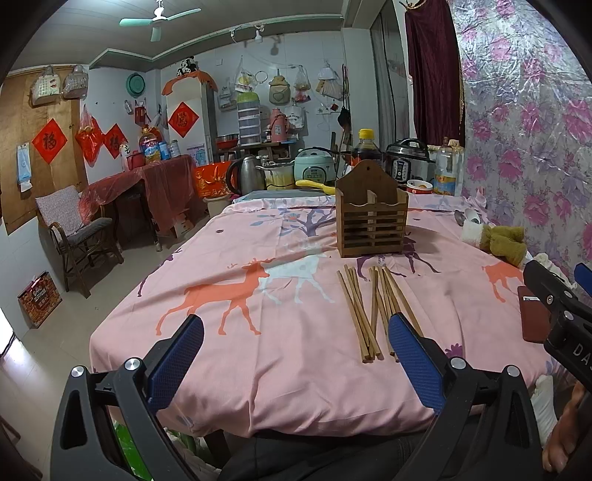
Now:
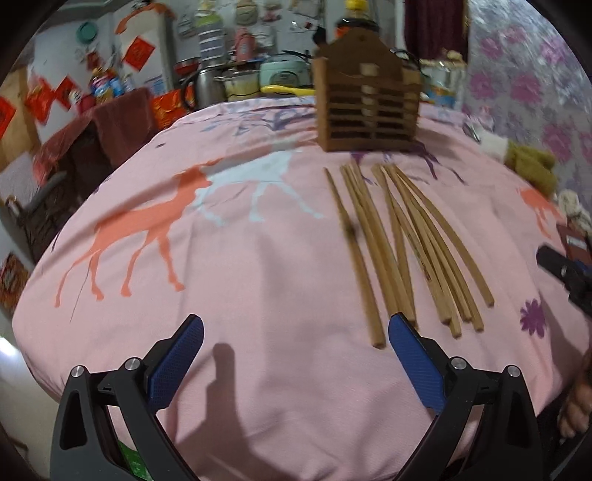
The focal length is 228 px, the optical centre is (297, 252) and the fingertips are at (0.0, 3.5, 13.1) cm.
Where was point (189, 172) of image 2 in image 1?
[253, 265]
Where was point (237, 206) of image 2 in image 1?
[287, 293]
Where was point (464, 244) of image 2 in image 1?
[414, 314]
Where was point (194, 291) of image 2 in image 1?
[266, 335]
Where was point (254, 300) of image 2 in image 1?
[297, 340]
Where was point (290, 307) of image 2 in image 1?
[314, 343]
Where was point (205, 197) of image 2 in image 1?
[266, 285]
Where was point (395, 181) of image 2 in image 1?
[381, 278]
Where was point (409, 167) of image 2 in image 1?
[395, 265]
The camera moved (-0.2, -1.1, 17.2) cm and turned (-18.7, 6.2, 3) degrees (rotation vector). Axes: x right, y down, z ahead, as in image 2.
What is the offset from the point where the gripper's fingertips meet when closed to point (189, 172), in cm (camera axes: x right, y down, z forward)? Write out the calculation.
Match in image 1: (253, 265)
Lens distortion: too large to triangulate
Depth ≈ 25.8 cm
Right of the camera ≈ -13.9 cm
Down from the camera ≈ -10.3 cm
Offset = (right, down, depth) − fingertips = (-13.9, -10.3, 25.8) − (0.0, 3.5, 13.1) = (-13.9, -13.8, 12.7) cm
Between the fingers? no
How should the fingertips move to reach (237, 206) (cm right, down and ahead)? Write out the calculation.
Match in image 1: (287, 293)
Lens distortion: small
Without the rotation = (287, 293) rotated by (18.7, -6.2, -3) degrees = (262, 219)
Disparity in x = 262 − 237 = 25 px
Pixels from centre = 262 − 297 = -35 px
Depth = (focal length × move right − pixels from centre × move ahead) / disparity = (228 × (-0.2) − (-35) × 17.2) / 25 = (-45.6 − (-602)) / 25 = 556.4 / 25 = 22.3 cm
Right of the camera ≈ -6.0 cm
Down from the camera ≈ -4.6 cm
Offset = (right, down, depth) − fingertips = (-6.0, -4.6, 22.3) − (0.0, 3.5, 13.1) = (-6.0, -8.1, 9.2) cm
Between the fingers? no
